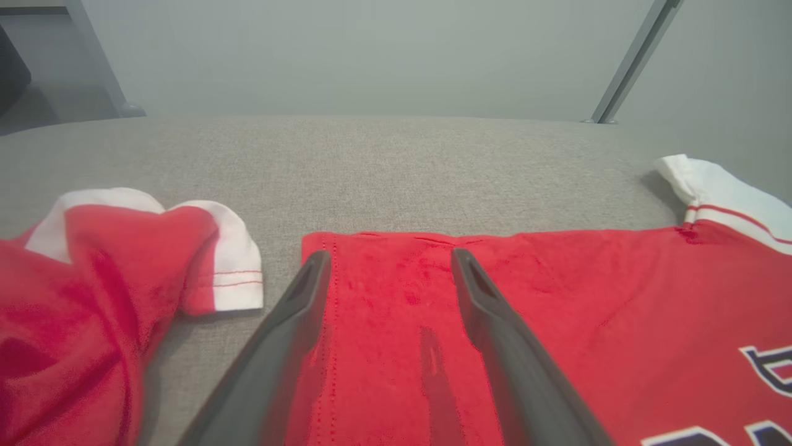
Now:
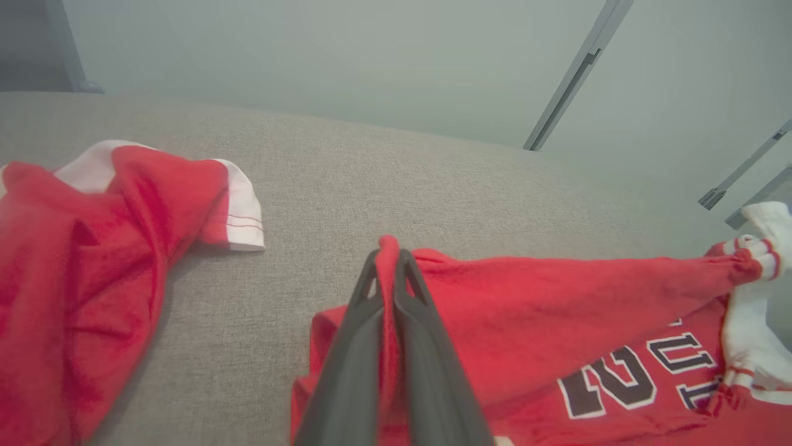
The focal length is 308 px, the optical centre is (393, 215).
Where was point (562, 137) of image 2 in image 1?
[642, 101]
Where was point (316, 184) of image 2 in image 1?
[333, 206]
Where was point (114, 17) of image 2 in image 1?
[141, 35]
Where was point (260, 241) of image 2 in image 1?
[257, 301]
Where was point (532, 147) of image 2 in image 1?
[602, 118]
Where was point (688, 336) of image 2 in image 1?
out of view
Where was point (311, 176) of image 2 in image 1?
[328, 195]
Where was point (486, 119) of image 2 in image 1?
[545, 89]
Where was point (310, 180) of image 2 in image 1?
[326, 201]
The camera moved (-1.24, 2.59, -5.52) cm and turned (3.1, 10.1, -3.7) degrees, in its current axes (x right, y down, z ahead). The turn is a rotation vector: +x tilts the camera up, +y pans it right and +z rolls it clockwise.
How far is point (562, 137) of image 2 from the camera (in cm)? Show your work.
Same point in image 1: (642, 101)
Lens distortion: too large to triangulate
Depth by eye ≈ 84.2 cm
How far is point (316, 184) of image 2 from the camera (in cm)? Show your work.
Same point in image 1: (333, 206)
Lens distortion: small
With the camera's turn undone = (333, 206) rotated by (-3.1, -10.1, 3.7) degrees = (274, 217)
Disparity in x = 274 − 316 = -42 px
Pixels from centre = 274 − 393 = -119 px
Depth = (focal length × move right − pixels from centre × move ahead) / disparity = (308 × (-1.24) − (-119) × (-5.52)) / (-42) = (-381.92 − 656.88) / (-42) = -1038.8 / (-42) = 24.7 cm
